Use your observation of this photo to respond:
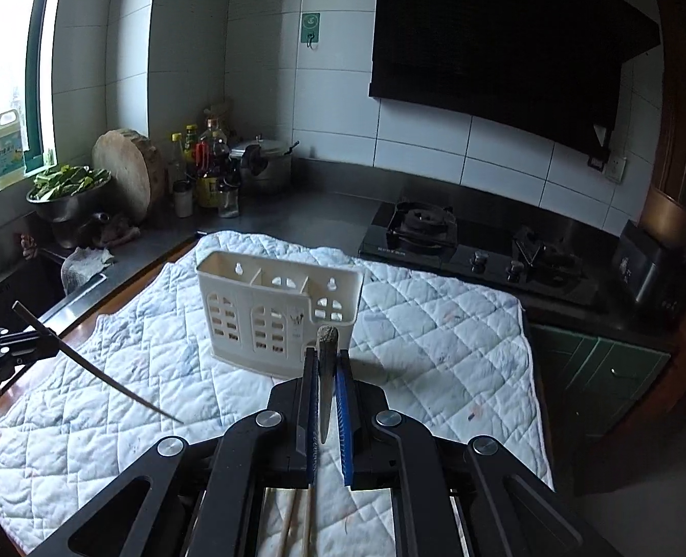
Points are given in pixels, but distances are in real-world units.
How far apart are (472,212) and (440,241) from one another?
0.33 metres

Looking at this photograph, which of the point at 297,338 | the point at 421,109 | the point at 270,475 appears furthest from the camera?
the point at 421,109

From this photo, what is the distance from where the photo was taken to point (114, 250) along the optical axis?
673 mm

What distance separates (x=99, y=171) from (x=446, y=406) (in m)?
1.00

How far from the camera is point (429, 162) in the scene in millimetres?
1061

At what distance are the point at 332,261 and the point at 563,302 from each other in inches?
24.48

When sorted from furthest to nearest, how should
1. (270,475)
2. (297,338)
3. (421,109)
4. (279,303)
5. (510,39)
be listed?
1. (421,109)
2. (510,39)
3. (297,338)
4. (279,303)
5. (270,475)

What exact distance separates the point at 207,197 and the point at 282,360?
0.70 metres

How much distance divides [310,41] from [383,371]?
3.720 feet

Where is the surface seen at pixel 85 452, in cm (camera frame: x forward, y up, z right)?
(23.7, -21.0, -30.4)

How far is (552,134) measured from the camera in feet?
2.67

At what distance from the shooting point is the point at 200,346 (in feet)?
1.40

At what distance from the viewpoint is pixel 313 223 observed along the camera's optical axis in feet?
2.99

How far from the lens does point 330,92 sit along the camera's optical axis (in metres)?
1.01

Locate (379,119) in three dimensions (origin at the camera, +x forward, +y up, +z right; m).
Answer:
(1.031, 0.570, 0.138)

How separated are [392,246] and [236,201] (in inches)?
18.73

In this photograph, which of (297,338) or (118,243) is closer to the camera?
(297,338)

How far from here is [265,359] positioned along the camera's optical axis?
38.8cm

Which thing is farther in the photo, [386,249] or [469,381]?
[386,249]

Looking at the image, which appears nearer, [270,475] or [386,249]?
[270,475]

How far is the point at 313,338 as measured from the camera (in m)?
0.36

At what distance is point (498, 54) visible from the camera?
0.72 metres

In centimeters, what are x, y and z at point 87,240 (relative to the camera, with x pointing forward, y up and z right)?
(67.3, 11.0, -72.2)
